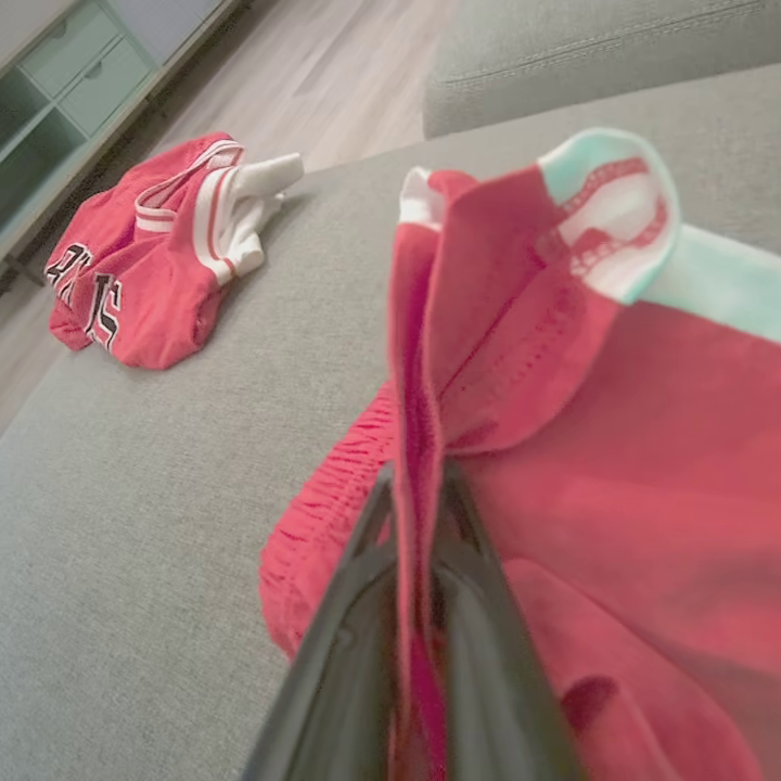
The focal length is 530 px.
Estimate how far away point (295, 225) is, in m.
0.36
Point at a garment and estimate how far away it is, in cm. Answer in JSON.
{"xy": [158, 242], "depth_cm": 36.2}
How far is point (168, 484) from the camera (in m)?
0.26
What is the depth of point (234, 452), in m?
0.25
